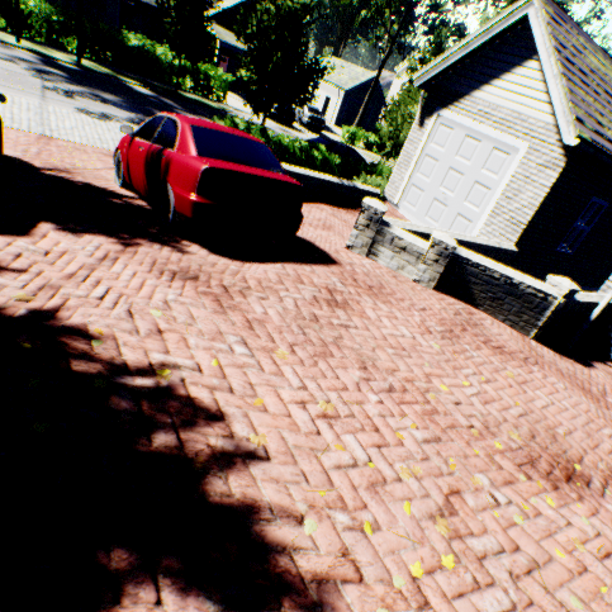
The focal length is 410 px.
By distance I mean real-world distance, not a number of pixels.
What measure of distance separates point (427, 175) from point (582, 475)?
10252mm

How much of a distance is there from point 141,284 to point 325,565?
3.37m

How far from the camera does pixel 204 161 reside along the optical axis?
18.6ft

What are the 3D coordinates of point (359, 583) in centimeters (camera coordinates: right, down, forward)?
(33, 172, 236)

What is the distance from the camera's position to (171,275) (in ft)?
16.0

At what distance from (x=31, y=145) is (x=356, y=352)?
10.0 metres

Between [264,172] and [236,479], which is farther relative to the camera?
[264,172]

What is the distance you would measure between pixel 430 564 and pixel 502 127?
10.9 m

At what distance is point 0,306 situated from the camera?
3.63 meters

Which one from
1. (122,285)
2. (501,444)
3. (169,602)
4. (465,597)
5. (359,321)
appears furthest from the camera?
(359,321)

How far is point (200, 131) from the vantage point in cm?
625

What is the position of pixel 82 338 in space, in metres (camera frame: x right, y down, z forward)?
(-1.82, 0.29, 3.46)

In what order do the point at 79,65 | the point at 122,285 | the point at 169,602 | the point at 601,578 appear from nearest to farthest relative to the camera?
the point at 169,602 < the point at 601,578 < the point at 122,285 < the point at 79,65

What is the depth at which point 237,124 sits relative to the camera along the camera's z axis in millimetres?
14395

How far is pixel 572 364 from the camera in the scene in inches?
275

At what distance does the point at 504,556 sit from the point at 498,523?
0.94ft

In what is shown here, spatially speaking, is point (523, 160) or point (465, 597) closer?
point (465, 597)

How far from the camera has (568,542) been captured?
316cm

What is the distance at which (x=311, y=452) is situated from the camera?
3.14 m

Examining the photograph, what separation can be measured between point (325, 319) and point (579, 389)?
4.41 metres

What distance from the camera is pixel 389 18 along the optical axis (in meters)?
32.7

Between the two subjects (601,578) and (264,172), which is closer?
(601,578)

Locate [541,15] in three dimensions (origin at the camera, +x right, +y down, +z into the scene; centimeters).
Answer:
(521, -635, 908)
